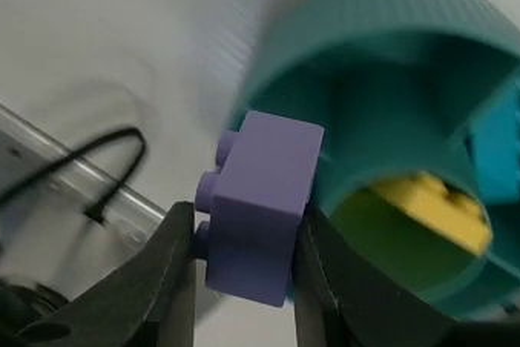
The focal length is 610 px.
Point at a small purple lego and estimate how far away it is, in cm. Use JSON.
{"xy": [264, 208], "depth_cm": 12.4}
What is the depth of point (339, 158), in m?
0.232
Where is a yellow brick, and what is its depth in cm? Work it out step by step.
Location: (431, 208)
Edges: (388, 180), (490, 237)
Size in the image = sqrt((490 - 388)^2 + (237 - 180)^2) = 117 px
Actual size ≈ 3.9 cm
Distance from the camera = focal length * actual size / size in the image = 610 * 3.9 / 117 = 20.3 cm
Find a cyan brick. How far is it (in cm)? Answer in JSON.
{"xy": [502, 142], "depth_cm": 26.3}
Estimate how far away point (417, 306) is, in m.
0.083
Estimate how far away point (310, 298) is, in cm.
9.7
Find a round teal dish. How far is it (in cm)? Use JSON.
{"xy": [399, 5], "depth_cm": 22.3}
